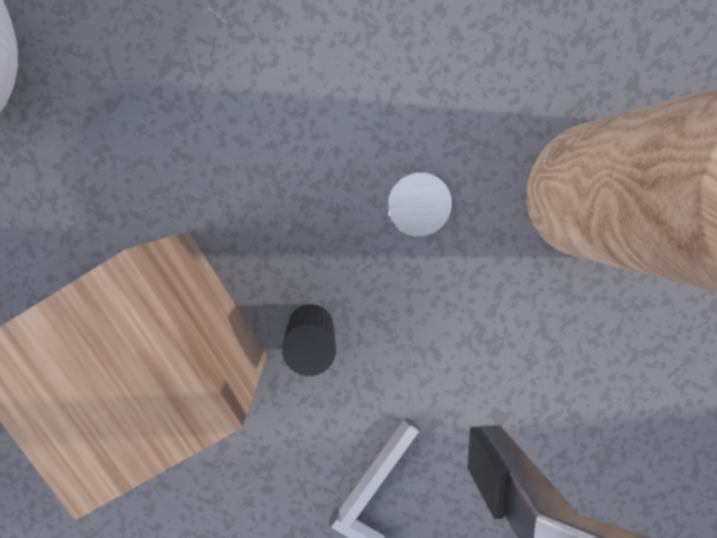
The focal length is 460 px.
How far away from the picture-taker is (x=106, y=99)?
0.149 m

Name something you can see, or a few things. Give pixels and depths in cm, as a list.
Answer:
- coin [419,204]: 16.1 cm
- hex key [372,483]: 17.2 cm
- cube [120,372]: 11.1 cm
- cap [309,341]: 14.1 cm
- cylinder [679,189]: 9.8 cm

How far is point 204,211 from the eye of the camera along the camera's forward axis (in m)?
0.158

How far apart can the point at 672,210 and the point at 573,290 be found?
77 millimetres

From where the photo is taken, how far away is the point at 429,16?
154 millimetres

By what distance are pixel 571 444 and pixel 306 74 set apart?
167 mm

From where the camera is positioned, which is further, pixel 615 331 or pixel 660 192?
pixel 615 331

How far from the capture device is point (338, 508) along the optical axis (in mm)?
181

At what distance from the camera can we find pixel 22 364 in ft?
0.356

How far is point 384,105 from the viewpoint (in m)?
0.157

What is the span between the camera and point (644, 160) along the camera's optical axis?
109mm

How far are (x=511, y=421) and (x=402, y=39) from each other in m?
0.142

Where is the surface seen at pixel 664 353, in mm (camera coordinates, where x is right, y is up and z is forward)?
(111, -31, 180)

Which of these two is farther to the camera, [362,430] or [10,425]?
[362,430]

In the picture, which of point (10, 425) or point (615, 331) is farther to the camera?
point (615, 331)

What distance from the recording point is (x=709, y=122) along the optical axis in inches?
3.76

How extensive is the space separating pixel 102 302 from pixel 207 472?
9.7cm

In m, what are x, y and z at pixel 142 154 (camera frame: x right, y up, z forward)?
(-0.075, 0.040, 0.153)
